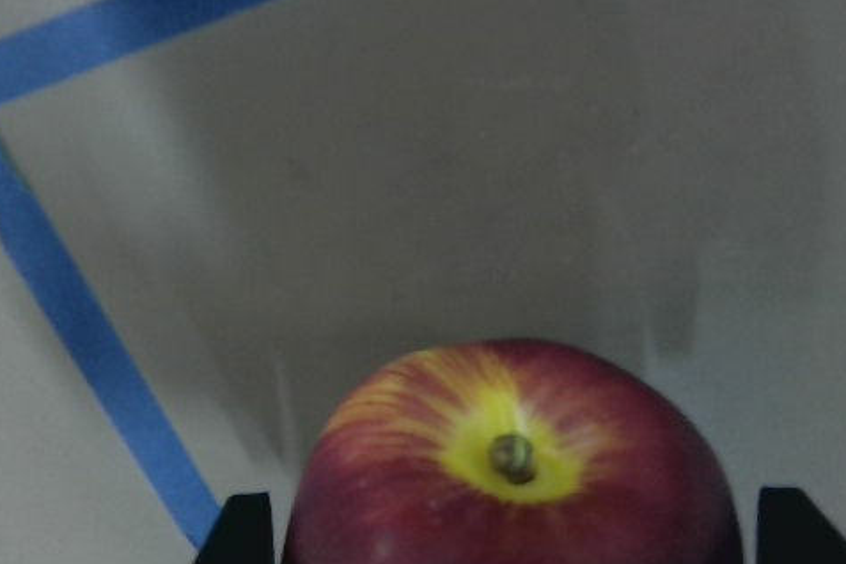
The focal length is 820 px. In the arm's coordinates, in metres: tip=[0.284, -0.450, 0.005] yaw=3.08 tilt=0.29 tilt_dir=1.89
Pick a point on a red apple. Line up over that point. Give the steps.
Red apple: at (502, 488)
Where the gripper would land: (493, 447)
Error right in the image ≈ -0.007 m
Error up in the image ≈ 0.025 m (measured in the arm's xy plane; from this camera angle, the point appears below the landing spot)
Image right, in the arm's axes = (cos(yaw), sin(yaw)) = (cos(3.08), sin(3.08)) = (-0.998, 0.062)
Image up, in the arm's axes = (-sin(yaw), cos(yaw)) = (-0.062, -0.998)
Move = error right × image right + error up × image up = -0.007 × (-0.998, 0.062) + 0.025 × (-0.062, -0.998) = (0.005, -0.025) m
New position = tip + move = (0.284, -0.450) + (0.005, -0.025) = (0.289, -0.475) m
Distance to move = √(0.005² + (-0.025)²) = 0.025 m
Lined up already (within 0.02 m)? 0.025 ≥ 0.02, so no
